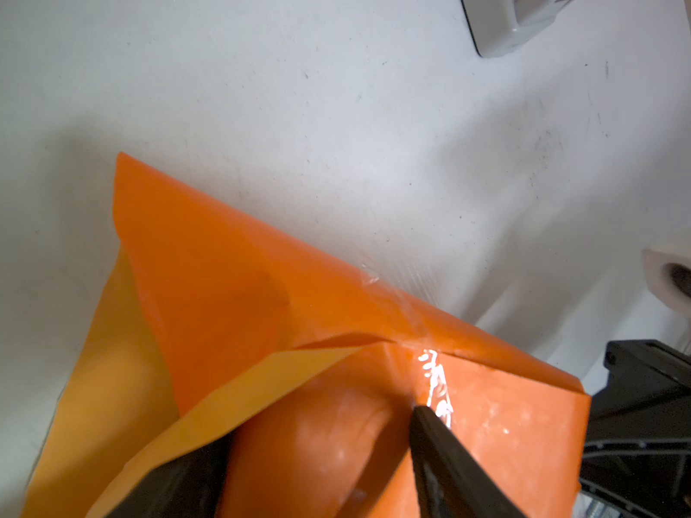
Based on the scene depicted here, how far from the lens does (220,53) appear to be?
12.9 centimetres

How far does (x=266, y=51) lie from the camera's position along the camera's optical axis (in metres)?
0.138

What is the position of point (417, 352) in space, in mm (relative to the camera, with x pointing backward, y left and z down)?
(-92, -22, 27)

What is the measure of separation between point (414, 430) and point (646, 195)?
1.207 ft

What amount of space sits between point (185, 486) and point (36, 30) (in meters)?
0.158

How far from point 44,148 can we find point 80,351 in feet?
0.254

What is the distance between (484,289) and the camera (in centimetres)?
21.3

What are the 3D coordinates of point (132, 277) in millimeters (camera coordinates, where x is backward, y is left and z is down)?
(-117, 92, 8)

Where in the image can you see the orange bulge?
[317, 426]

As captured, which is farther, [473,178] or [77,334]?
[473,178]

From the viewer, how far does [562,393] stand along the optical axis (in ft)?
0.430

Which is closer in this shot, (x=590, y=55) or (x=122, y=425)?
(x=122, y=425)

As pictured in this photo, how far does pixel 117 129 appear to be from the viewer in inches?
4.42

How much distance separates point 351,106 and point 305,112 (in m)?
0.028

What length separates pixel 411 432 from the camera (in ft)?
0.304

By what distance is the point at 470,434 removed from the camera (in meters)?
0.106

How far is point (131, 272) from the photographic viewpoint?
0.382 ft

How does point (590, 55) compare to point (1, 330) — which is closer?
point (1, 330)
